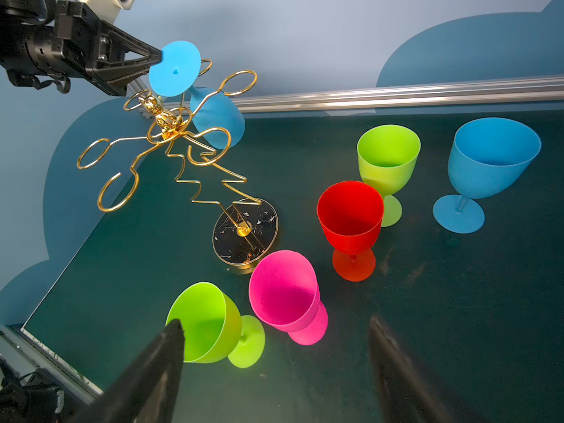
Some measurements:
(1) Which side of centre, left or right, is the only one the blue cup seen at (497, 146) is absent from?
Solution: left
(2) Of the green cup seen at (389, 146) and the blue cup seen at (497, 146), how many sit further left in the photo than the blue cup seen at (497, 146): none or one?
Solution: one
